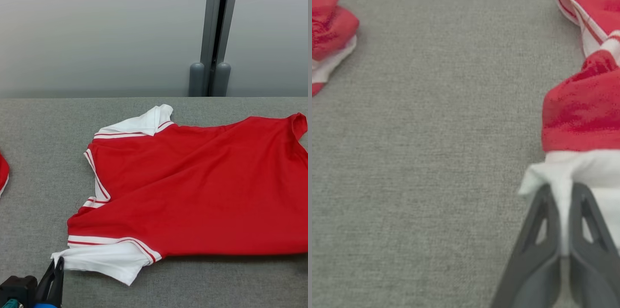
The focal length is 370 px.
Query: Report the depth difference of the spot at (329, 33) with respect to the spot at (594, 106). I need it in millimetres.
Result: about 79 mm
Query: From where the camera stands, is the spot at (480, 200) or the spot at (508, 13) closer?
Result: the spot at (480, 200)
Query: Distance of the spot at (499, 261) from the lens (millimetres)?
Result: about 157 mm
